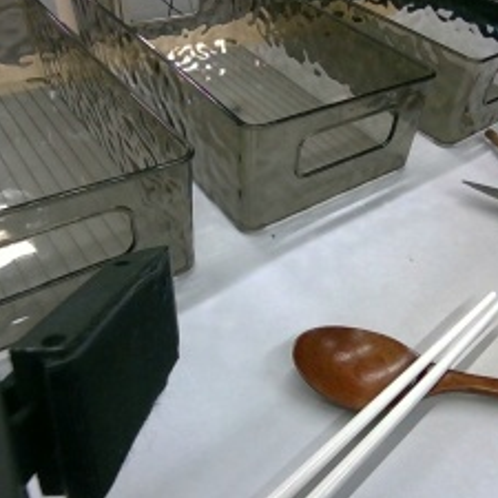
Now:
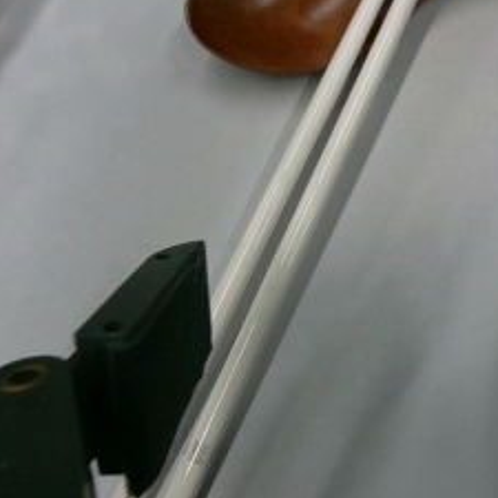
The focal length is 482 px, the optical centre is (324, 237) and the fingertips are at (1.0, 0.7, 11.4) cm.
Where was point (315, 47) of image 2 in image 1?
[358, 395]
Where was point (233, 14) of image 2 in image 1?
[318, 356]
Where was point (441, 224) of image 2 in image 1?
out of view
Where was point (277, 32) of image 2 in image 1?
[338, 376]
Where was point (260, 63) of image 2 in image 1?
[322, 388]
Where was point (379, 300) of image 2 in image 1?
out of view
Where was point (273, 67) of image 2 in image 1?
[329, 395]
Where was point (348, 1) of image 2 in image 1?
[386, 378]
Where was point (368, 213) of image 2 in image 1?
out of view
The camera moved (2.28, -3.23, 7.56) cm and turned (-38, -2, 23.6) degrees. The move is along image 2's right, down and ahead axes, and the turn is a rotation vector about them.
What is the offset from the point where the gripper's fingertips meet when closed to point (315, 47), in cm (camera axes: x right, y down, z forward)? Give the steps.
In image 1: (358, 395)
Lens distortion: small
Without the rotation = (358, 395) rotated by (38, 2, -23.6) degrees = (369, 40)
Shift in x = 369 − 315 = 54 px
Pixels from centre = 369 − 324 = 45 px
Depth = (focal length × move right − pixels from centre × move ahead) / shift = (482 × 2.28 − 45 × 7.56) / 54 = (1098.96 − 340.2) / 54 = 758.76 / 54 = 14.1 cm
Right of the camera = (x − centre x) × depth / focal length = (315 − 324) × 14.1 / 482 = -0.3 cm
Down from the camera = (y − centre y) × depth / focal length = (47 − 237) × 14.1 / 482 = -5.6 cm
From the fingertips = (right, down, depth) − fingertips = (-0.3, -5.6, 14.1) − (1.0, 0.7, 11.4) = (-1.3, -6.3, 2.7) cm
Between the fingers? no
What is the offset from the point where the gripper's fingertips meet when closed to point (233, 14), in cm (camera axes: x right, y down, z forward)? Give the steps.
In image 1: (318, 356)
Lens distortion: small
Without the rotation = (318, 356) rotated by (38, 2, -23.6) degrees = (316, 19)
Shift in x = 316 − 233 = 83 px
Pixels from centre = 316 − 324 = -8 px
Depth = (focal length × move right − pixels from centre × move ahead) / shift = (482 × 2.28 − (-8) × 7.56) / 83 = (1098.96 − (-60.48)) / 83 = 1159.44 / 83 = 14.0 cm
Right of the camera = (x − centre x) × depth / focal length = (233 − 324) × 14.0 / 482 = -2.6 cm
Down from the camera = (y − centre y) × depth / focal length = (14 − 237) × 14.0 / 482 = -6.5 cm
From the fingertips = (right, down, depth) − fingertips = (-2.6, -6.5, 14.0) − (1.0, 0.7, 11.4) = (-3.6, -7.2, 2.6) cm
Between the fingers? no
